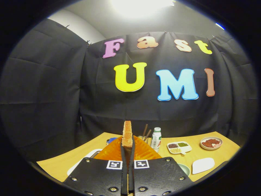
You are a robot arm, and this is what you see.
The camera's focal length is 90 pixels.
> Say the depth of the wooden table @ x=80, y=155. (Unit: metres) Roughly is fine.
approximately 0.36 metres
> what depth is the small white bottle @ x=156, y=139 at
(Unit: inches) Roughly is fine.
approximately 16 inches
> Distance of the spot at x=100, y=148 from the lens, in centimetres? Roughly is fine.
approximately 48 centimetres
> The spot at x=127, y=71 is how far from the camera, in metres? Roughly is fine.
approximately 0.79 metres
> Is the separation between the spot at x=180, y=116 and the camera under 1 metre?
yes
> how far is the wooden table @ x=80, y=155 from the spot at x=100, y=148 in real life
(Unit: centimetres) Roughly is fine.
approximately 15 centimetres
